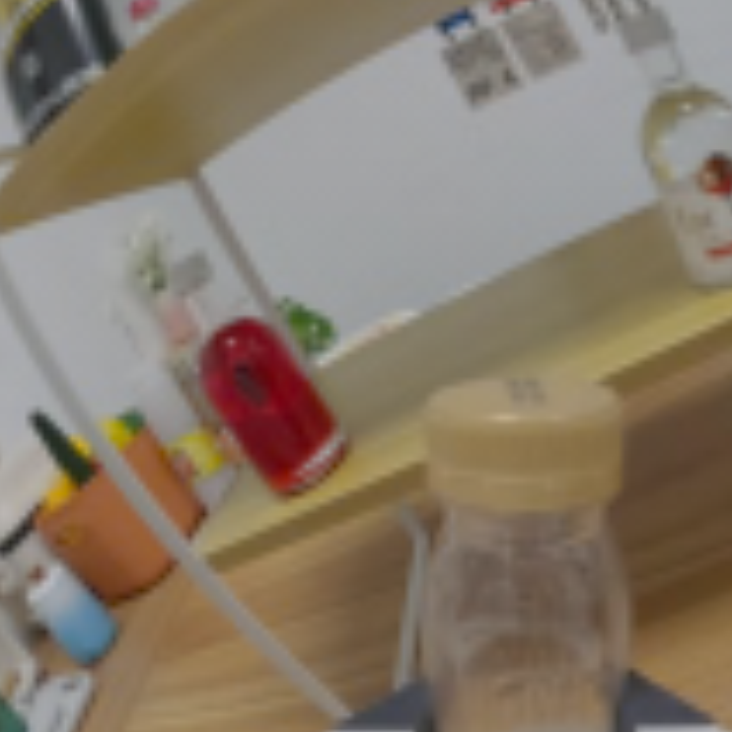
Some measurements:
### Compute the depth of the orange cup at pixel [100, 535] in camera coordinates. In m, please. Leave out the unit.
0.661

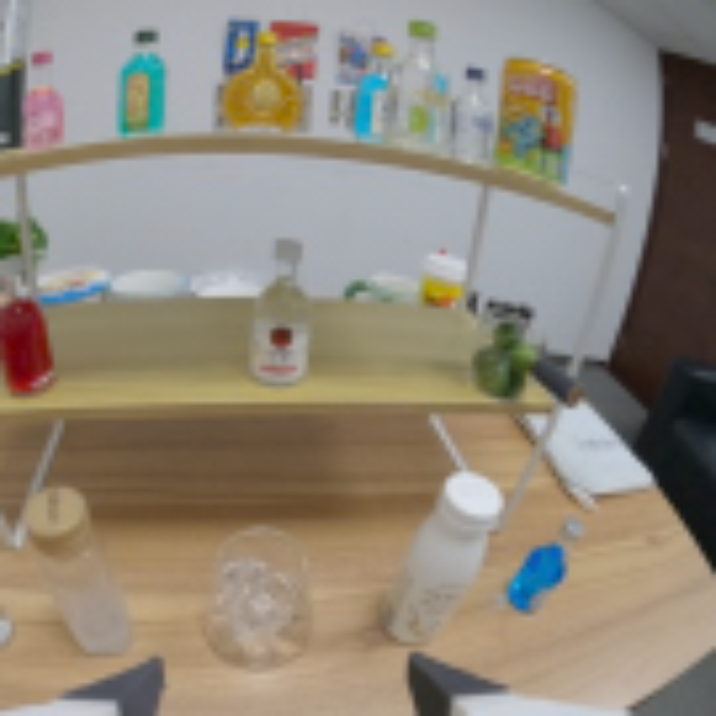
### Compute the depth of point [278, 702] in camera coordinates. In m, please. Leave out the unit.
0.253

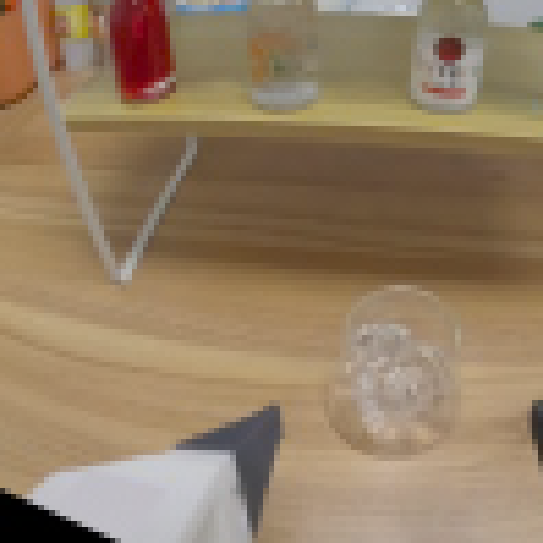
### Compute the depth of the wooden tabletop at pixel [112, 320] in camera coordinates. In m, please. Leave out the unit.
0.372

